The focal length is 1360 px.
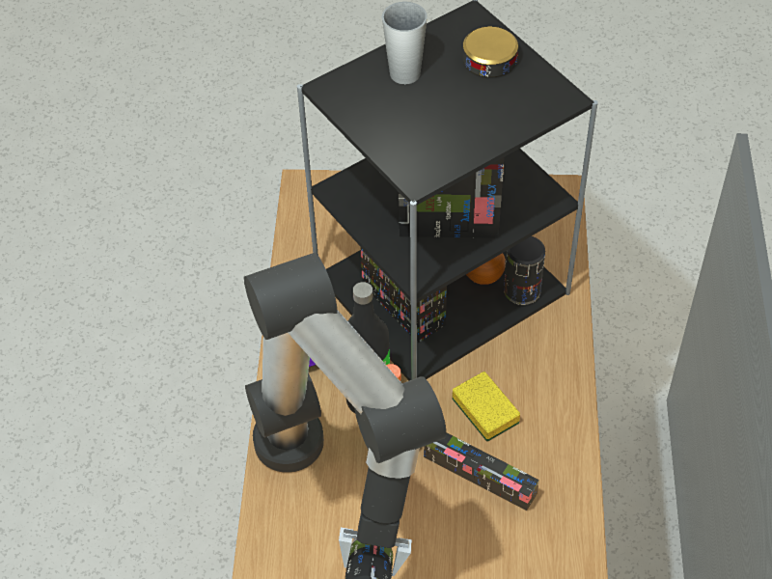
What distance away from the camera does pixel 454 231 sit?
2.193m

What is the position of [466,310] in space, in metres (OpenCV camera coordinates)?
(0.143, 0.037, 2.406)

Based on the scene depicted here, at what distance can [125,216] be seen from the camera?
362.6cm

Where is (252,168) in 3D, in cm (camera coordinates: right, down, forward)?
(-36.7, -33.3, 372.5)

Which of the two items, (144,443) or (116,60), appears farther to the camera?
(116,60)

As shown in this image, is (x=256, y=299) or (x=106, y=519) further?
(x=106, y=519)

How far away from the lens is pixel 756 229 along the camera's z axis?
2379 mm

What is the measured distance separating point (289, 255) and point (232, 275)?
3.333ft

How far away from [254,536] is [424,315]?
0.471 m

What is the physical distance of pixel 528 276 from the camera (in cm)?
234.1

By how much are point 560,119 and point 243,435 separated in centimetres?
143.4

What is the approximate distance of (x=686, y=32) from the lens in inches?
158.67

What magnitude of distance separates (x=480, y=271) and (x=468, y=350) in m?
0.145

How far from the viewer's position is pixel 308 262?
173.7 centimetres

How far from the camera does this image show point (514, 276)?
7.711 feet

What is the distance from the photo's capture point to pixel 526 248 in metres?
2.332

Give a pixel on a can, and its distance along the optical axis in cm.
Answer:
[490, 51], 208.4 cm

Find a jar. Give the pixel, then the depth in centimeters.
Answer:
(369, 562), 186.9 centimeters

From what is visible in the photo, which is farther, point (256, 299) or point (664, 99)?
point (664, 99)
